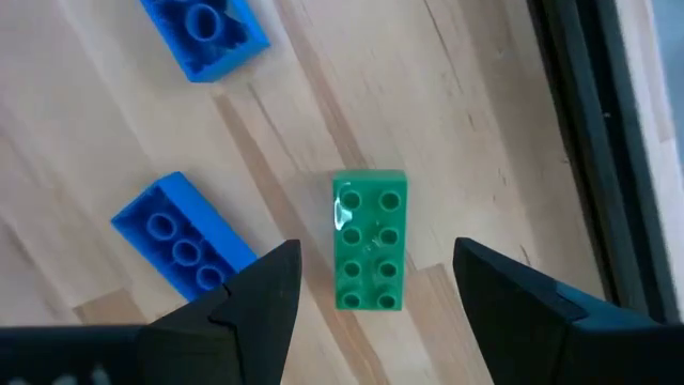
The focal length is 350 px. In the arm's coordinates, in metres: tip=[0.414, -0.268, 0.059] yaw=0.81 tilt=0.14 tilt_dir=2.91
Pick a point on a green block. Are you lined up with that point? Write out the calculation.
Green block: at (369, 241)
Spot straight below the gripper: (379, 216)
Error right in the image ≈ -0.005 m
Error up in the image ≈ -0.011 m
Image right, in the arm's axes = (cos(yaw), sin(yaw)) = (cos(0.81), sin(0.81)) = (0.689, 0.724)
Image up, in the arm's axes = (-sin(yaw), cos(yaw)) = (-0.724, 0.689)
Move = error right × image right + error up × image up = -0.005 × (0.689, 0.724) + (-0.011) × (-0.724, 0.689) = (0.005, -0.011) m
Target = tip + move = (0.414, -0.268) + (0.005, -0.011) = (0.419, -0.279) m
Distance to move = √(0.005² + (-0.011)²) = 0.012 m
Lined up (within 0.02 m)? 0.012 < 0.02, so yes
